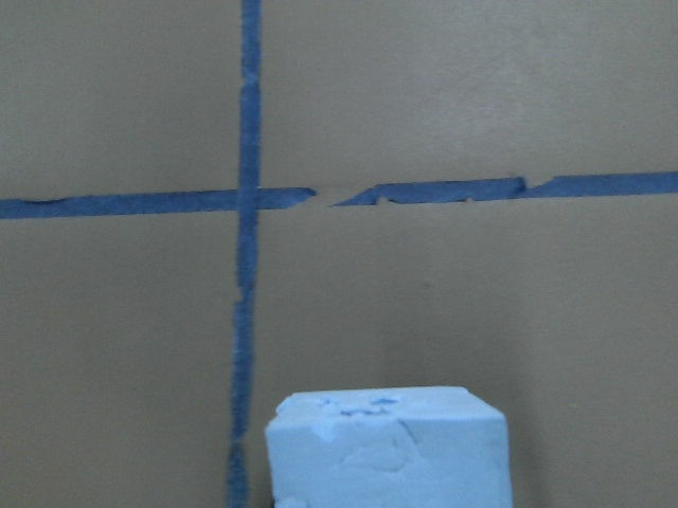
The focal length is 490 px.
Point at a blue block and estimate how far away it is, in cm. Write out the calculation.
Position in the image: (389, 447)
Opposite edges: (268, 447), (507, 447)
Apparent span = 507 - 268 = 239 px
Physical span ~ 6.9 cm
Distance = focal length * physical span / apparent span = 490 * 6.9 / 239 = 14.1 cm
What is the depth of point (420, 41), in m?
0.241
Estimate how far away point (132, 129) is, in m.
0.240
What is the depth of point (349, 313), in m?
0.217
